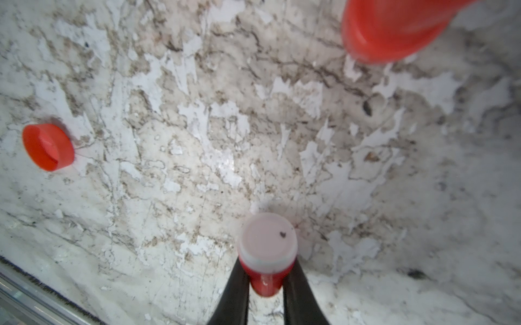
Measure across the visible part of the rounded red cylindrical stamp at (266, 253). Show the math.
True size ≈ 2.4 cm
Opposite edges: (237, 242), (293, 264)
Apparent size = √((293 - 237)² + (264 - 242)²) = 60 px
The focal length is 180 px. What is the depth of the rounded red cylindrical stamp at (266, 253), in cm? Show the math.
Distance from the camera = focal length · true size / apparent size = 180 · 2.4 / 60 = 7.2 cm
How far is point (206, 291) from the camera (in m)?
0.124
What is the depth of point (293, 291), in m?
0.070
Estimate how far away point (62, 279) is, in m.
0.163
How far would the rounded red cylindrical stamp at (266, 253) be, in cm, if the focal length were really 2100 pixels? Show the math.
Distance from the camera = focal length · true size / apparent size = 2100 · 2.4 / 60 = 84.0 cm
